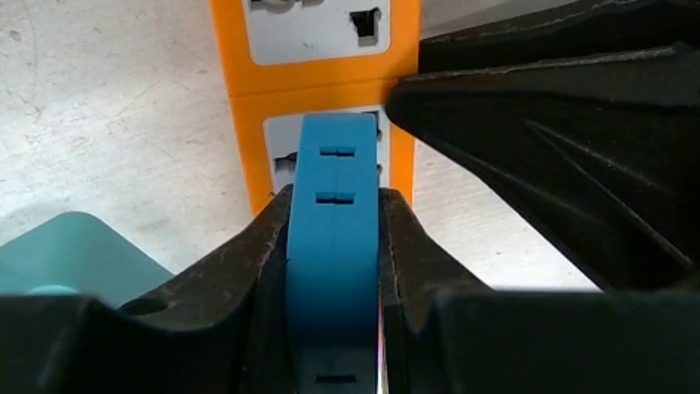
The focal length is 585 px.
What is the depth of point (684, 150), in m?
0.114
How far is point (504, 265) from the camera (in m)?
0.261
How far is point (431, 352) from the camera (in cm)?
3.2
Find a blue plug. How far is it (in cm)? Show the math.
Location: (334, 263)
Opposite edges: (286, 273), (378, 273)
Span in pixels = 378 - 286 = 92 px
True span ≈ 1.4 cm
Depth = focal length * true span / span in pixels = 585 * 1.4 / 92 = 8.9 cm
